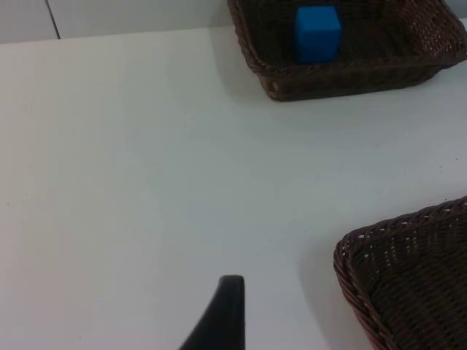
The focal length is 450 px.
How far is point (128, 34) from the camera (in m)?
0.659
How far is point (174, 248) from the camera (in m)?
0.462
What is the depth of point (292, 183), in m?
0.515
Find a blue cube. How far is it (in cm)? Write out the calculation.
Pixel: (318, 30)
Endpoints: (295, 34), (340, 34)
Span in the image = 340 - 295 = 45 px
Real span: about 5.8 cm
Distance = focal length * real span / span in the image = 450 * 5.8 / 45 = 58.0 cm
